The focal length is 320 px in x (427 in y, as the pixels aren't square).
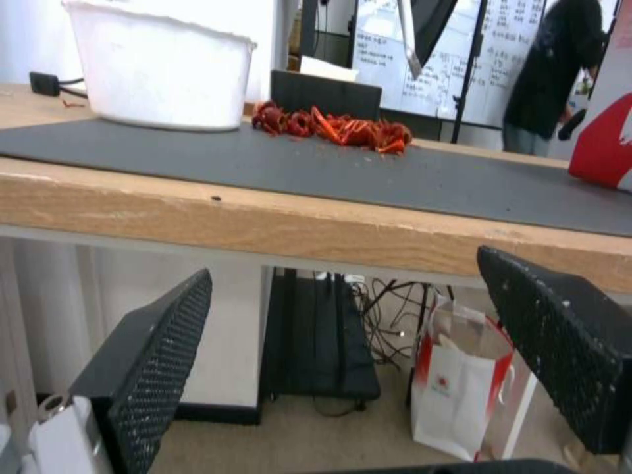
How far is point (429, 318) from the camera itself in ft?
3.565

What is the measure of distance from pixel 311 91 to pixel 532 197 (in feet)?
1.466

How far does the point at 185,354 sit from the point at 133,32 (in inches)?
12.95

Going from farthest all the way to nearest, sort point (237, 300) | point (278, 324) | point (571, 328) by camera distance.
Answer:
point (278, 324) > point (237, 300) > point (571, 328)

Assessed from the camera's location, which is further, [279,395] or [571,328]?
[279,395]

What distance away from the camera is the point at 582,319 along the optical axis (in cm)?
7.5

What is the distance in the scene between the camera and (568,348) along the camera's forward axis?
7.6 centimetres

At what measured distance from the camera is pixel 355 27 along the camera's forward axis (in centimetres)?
234.2

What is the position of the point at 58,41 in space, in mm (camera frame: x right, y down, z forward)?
(-608, -350, 745)

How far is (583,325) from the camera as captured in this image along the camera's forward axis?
7.3cm

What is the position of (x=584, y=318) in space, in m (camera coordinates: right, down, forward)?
(0.063, 0.014, 0.074)

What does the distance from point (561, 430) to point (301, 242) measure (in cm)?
145.1

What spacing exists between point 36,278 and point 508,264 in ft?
3.781

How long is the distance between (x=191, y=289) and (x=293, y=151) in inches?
11.03

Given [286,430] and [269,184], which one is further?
[286,430]

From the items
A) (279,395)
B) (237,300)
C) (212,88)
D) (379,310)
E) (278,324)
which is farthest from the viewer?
(379,310)

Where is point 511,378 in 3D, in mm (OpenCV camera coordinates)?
(619, 330, 1004)

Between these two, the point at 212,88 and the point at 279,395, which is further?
the point at 279,395

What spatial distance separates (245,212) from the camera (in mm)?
183

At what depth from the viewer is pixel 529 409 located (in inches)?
48.84

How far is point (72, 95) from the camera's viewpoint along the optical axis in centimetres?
56.0

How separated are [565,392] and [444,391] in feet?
3.438

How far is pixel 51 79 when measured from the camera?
534 millimetres
